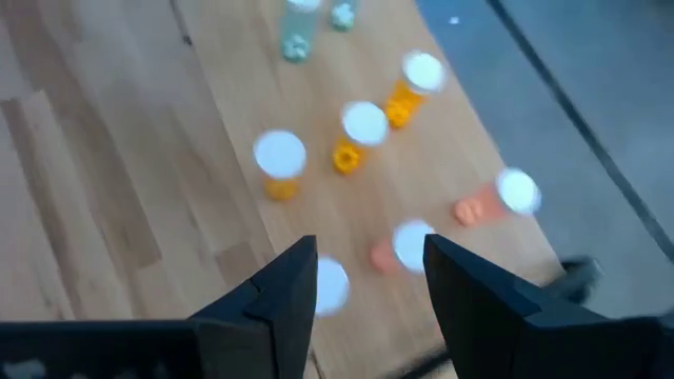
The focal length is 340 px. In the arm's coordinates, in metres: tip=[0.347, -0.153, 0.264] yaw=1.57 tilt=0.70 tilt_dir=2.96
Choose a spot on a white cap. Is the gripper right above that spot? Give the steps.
White cap: at (279, 152)
Going straight down, the gripper lands at: (314, 287)
Gap right in the picture ≈ -0.037 m
Gap up in the picture ≈ 0.062 m
Picture right, in the arm's axes = (cos(yaw), sin(yaw)) = (cos(1.57), sin(1.57)) = (0.001, 1.000)
Picture up, in the arm's axes = (-sin(yaw), cos(yaw)) = (-1.000, 0.001)
Move = gap right × picture right + gap up × picture up = -0.037 × (0.001, 1.000) + 0.062 × (-1.000, 0.001) = (-0.062, -0.037) m
Goal = tip + move = (0.347, -0.153) + (-0.062, -0.037) = (0.285, -0.190) m
Distance to move = √((-0.062)² + (-0.037)²) = 0.072 m
Lined up (within 0.02 m)? 0.072 ≥ 0.02, so no
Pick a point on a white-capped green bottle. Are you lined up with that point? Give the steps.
White-capped green bottle: at (300, 19)
Going straight down, the gripper lands at: (314, 287)
Gap right in the picture ≈ -0.030 m
Gap up in the picture ≈ 0.164 m
Picture right, in the arm's axes = (cos(yaw), sin(yaw)) = (cos(1.57), sin(1.57)) = (0.001, 1.000)
Picture up, in the arm's axes = (-sin(yaw), cos(yaw)) = (-1.000, 0.001)
Move = gap right × picture right + gap up × picture up = -0.030 × (0.001, 1.000) + 0.164 × (-1.000, 0.001) = (-0.164, -0.030) m
Goal = tip + move = (0.347, -0.153) + (-0.164, -0.030) = (0.183, -0.183) m
Distance to move = √((-0.164)² + (-0.030)²) = 0.167 m
Lined up (within 0.02 m)? 0.167 ≥ 0.02, so no
